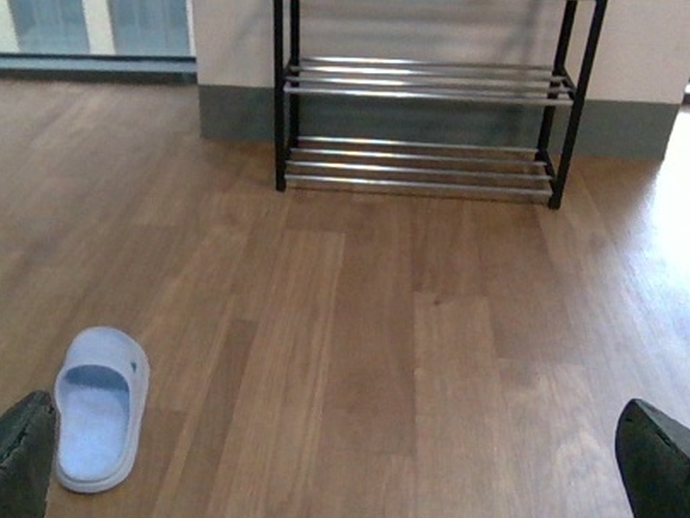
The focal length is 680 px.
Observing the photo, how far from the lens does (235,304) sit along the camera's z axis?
3.172ft

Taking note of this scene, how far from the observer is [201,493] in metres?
0.693

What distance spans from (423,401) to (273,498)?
0.726ft

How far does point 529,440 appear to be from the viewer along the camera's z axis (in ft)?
2.539

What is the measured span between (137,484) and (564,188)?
96.1cm

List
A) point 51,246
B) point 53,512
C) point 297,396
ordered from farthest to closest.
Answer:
point 51,246 → point 297,396 → point 53,512

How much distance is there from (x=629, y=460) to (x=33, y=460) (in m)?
0.082

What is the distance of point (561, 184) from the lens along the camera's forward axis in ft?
4.115

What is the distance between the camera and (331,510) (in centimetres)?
68.7

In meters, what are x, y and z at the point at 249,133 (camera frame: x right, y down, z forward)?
(-0.204, -0.266, 1.433)

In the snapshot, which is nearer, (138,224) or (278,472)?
(278,472)

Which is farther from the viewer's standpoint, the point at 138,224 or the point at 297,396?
the point at 138,224

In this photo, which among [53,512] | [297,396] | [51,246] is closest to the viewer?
[53,512]

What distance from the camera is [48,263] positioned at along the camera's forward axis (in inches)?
40.86

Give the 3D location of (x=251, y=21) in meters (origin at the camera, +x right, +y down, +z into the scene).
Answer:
(-0.184, -0.467, 1.322)

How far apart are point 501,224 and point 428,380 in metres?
0.439

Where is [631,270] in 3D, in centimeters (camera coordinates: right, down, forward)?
(43.6, 1.7, 108.0)

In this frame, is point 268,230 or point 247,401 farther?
point 268,230

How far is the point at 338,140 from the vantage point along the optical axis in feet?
4.794

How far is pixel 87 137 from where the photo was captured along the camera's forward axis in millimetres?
1473

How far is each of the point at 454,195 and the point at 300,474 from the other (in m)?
0.704

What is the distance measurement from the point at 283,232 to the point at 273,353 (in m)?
0.313

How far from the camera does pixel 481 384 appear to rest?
84.8 cm
